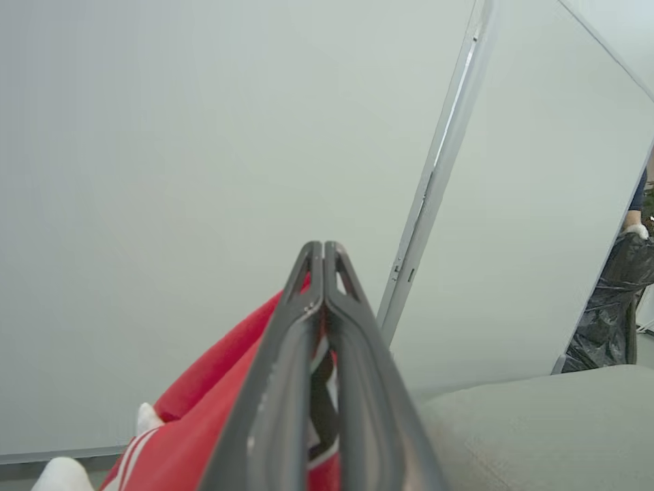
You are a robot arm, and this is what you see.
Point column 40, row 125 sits 16 inches from the camera.
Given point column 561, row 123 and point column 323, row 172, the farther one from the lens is point column 561, row 123.
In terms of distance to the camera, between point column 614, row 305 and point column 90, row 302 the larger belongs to point column 614, row 305.
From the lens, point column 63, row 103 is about 16 inches away.
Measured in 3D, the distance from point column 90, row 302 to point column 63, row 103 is 12 inches.
